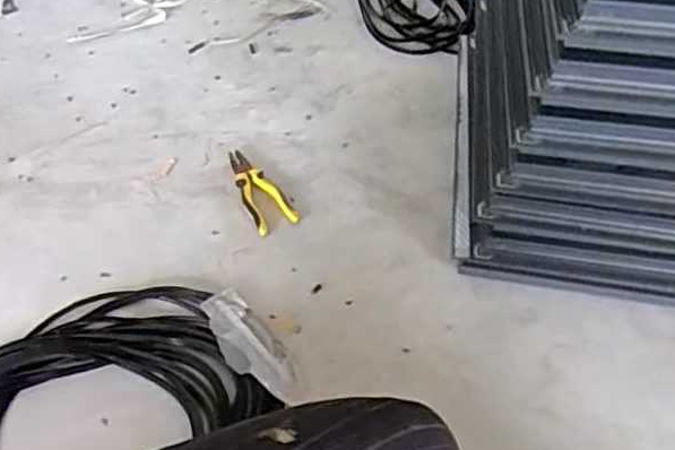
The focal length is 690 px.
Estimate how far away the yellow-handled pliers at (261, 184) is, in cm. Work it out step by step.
Edges: (229, 152), (269, 232)
Real size parallel to the image plane ≈ 15.9 cm
Size in the image = √((269 − 229)² + (232 − 152)²) = 89 px
Distance = focal length × real size ÷ size in the image = 690 × 15.9 ÷ 89 = 123.3 cm
